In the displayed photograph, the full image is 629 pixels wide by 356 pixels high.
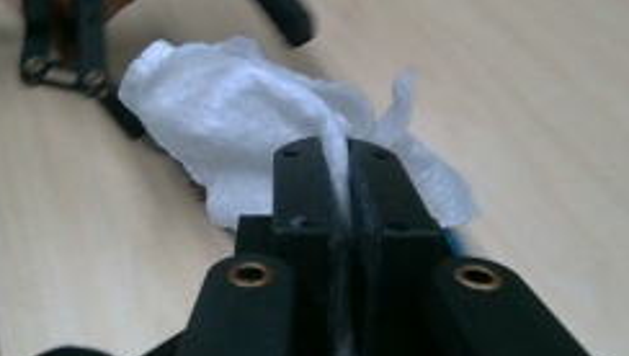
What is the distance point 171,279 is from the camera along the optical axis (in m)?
0.253

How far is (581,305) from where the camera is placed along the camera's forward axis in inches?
9.75

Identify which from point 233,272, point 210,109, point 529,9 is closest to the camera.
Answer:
point 233,272

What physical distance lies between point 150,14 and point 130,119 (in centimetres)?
16.0

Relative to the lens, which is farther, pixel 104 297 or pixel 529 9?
pixel 529 9

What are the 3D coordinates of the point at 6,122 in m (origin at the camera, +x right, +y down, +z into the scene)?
(-0.176, -0.031, 0.306)

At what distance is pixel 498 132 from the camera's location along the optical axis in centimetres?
30.2

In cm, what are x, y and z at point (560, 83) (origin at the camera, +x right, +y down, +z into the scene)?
(13.8, -5.3, 32.2)

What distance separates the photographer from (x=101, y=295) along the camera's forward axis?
248 millimetres

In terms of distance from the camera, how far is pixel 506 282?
0.226ft

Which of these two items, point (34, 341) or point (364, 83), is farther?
point (364, 83)

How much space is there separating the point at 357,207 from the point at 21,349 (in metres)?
0.207

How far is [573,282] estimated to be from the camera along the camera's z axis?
0.832 feet

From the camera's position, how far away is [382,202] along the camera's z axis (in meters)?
0.081

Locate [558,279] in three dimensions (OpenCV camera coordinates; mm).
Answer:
(105, 44, 255)

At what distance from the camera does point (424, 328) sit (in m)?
0.074

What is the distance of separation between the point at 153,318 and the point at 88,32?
4.86 inches

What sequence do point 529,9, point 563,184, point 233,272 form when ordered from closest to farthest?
point 233,272
point 563,184
point 529,9

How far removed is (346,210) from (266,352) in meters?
0.039

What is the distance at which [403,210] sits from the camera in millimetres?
80

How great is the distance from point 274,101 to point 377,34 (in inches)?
10.08

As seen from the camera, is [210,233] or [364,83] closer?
[210,233]

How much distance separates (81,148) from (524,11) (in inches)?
11.12
